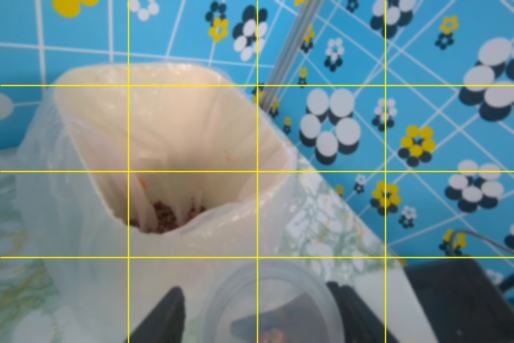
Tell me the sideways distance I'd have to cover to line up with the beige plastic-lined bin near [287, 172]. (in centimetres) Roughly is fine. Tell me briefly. 4 cm right, more or less.
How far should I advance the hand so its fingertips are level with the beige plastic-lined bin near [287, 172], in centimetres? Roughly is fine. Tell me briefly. Still 17 cm.
